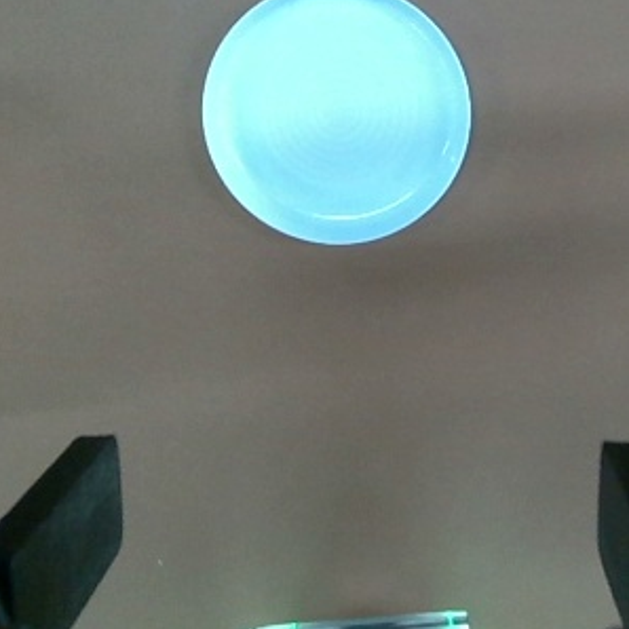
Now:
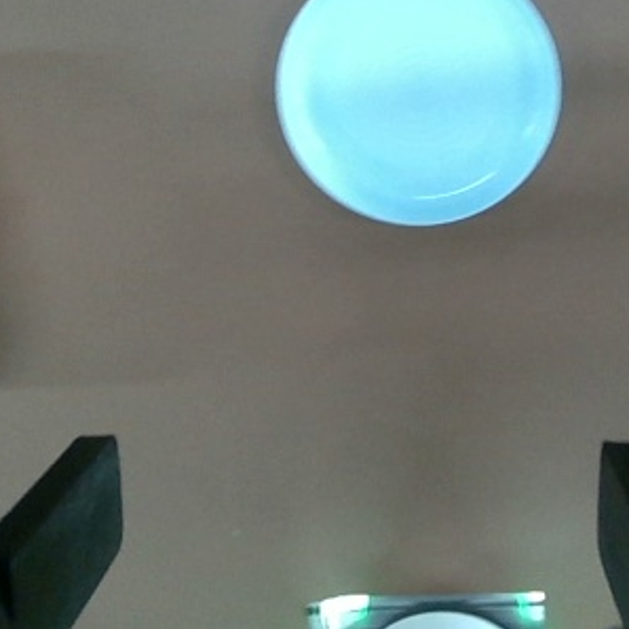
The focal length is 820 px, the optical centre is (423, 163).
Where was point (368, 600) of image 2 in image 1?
[295, 627]
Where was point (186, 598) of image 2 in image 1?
out of view
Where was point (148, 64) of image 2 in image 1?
[73, 90]
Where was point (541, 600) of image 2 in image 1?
[466, 619]
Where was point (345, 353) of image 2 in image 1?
[269, 374]
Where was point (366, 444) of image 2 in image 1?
[291, 466]
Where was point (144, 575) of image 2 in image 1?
hidden
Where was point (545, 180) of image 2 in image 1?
[462, 200]
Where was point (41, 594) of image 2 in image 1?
on the gripper
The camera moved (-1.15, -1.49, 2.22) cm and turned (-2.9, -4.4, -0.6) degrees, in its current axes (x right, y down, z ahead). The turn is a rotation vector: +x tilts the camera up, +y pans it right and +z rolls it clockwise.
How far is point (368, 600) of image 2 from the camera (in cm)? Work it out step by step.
In image 1: (295, 627)
Lens distortion: small
Without the rotation = (295, 627) rotated by (2.9, 4.4, 0.6) degrees = (357, 569)
Parallax in y = 569 − 600 = -31 px
Pixels from centre = 569 − 163 = 406 px
Depth = (focal length × move down − pixels from centre × move ahead) ÷ parallax = (820 × (-1.49) − 406 × 2.22) ÷ (-31) = (-1221.8 − 901.32) ÷ (-31) = -2123.12 ÷ (-31) = 68.5 cm
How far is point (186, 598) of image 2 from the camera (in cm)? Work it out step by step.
In image 1: out of view, so can't triangulate
Depth ≈ 68.7 cm
